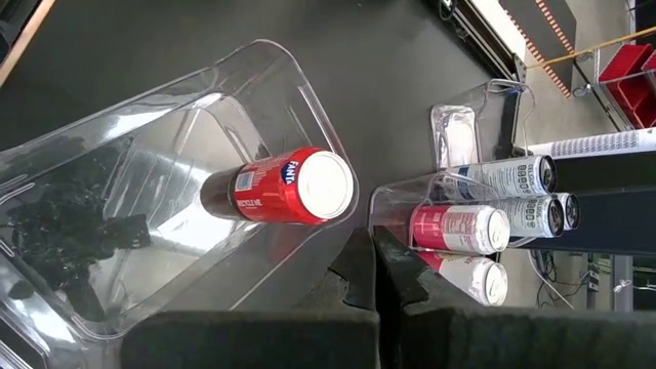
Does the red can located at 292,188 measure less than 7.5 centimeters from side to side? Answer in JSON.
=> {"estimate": true}
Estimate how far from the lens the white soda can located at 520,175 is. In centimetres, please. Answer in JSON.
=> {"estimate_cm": 45.7}
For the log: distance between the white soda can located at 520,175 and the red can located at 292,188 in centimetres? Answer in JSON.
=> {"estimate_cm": 35.4}
